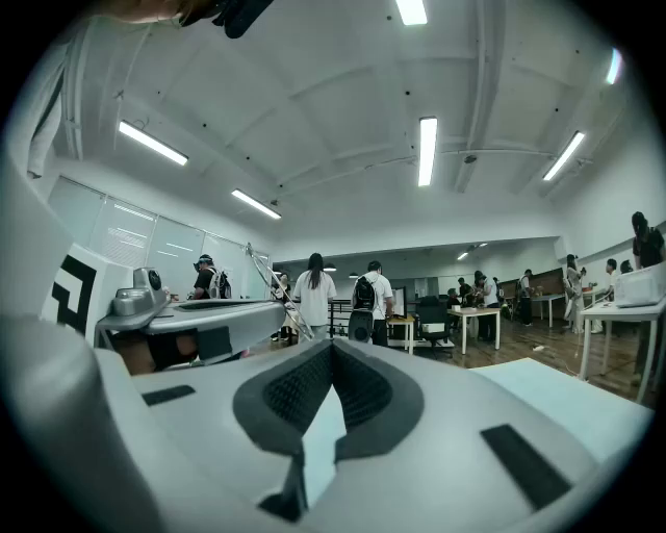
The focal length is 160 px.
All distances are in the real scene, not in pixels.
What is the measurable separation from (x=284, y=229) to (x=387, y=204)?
3.14 meters

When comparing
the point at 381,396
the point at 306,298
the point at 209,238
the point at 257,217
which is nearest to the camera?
the point at 381,396

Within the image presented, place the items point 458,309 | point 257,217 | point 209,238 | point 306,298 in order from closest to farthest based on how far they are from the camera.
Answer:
1. point 306,298
2. point 458,309
3. point 209,238
4. point 257,217

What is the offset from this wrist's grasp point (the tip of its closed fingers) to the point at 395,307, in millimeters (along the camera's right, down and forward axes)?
(956, 606, 2087)

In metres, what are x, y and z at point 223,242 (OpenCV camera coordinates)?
(-2.693, -0.527, 3.421)

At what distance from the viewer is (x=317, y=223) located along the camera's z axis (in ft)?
14.15

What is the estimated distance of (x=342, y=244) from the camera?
394.6 centimetres

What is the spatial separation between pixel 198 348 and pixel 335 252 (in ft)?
12.96

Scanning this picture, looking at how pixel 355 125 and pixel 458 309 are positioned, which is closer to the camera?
pixel 355 125

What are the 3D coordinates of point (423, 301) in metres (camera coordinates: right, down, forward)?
(1.812, 0.760, 2.833)

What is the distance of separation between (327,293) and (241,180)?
11.140 feet

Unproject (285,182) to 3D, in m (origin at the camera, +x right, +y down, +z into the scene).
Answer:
(-1.131, -1.965, 3.503)

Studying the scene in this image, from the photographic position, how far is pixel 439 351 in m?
2.24

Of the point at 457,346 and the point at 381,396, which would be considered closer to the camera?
the point at 381,396

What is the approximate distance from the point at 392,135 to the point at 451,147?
3.516 feet

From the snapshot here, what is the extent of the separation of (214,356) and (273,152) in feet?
11.70

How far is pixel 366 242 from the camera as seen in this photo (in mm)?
3700

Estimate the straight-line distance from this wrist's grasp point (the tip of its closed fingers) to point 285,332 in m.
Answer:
3.78

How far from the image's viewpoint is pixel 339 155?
8.928ft

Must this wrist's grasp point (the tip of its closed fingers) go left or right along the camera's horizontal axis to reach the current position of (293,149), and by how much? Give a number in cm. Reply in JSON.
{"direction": "left", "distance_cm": 72.5}

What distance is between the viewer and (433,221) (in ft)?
10.16

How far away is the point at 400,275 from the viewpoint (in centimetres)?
470.7

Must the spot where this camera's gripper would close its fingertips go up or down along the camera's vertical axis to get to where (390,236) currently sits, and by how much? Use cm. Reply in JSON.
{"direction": "up", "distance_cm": 66.5}

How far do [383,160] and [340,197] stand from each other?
5.007ft

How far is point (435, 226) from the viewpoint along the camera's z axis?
121.01 inches

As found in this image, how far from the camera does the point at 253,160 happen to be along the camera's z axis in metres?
2.77

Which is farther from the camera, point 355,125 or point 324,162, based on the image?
point 324,162
